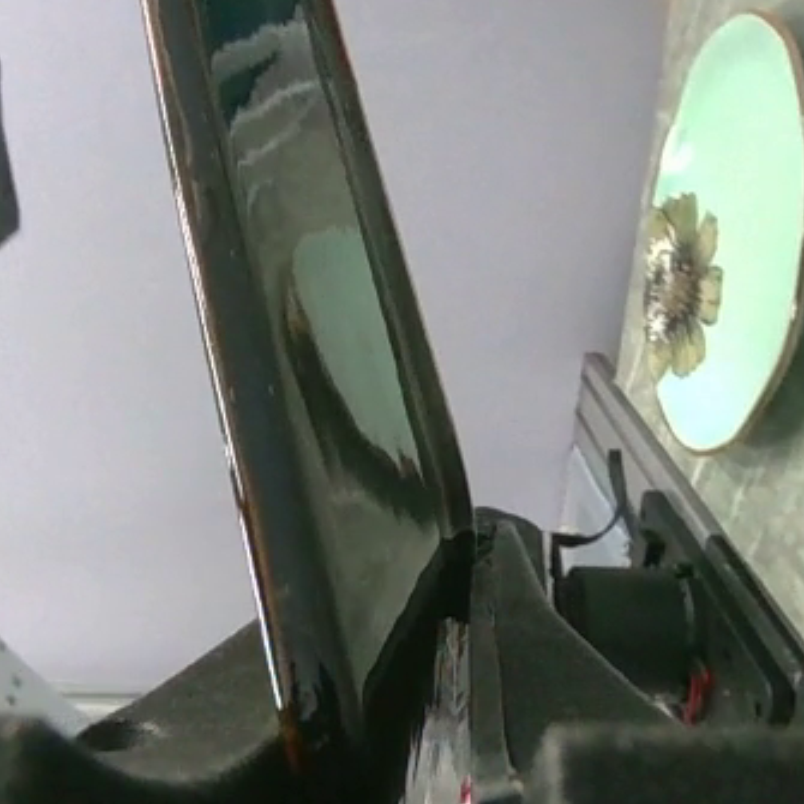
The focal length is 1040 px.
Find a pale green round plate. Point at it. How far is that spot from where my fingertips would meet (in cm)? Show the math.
Where the fingertips would meet: pixel (429, 537), depth ≈ 14.9 cm
Pale green round plate: pixel (738, 217), depth ≈ 49.4 cm
Ahead = object depth - fingertip depth = 49.4 - 14.9 = 34.5 cm
Right of the fingertips ≈ 13.3 cm
Down from the fingertips ≈ -10.8 cm
Straight-line distance = √(ahead² + right² + down²) = √(34.5² + 13.3² + (-10.8)²) = 38.5 cm
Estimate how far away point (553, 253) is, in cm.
75.1
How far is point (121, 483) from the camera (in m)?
0.78
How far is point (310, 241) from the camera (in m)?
0.11
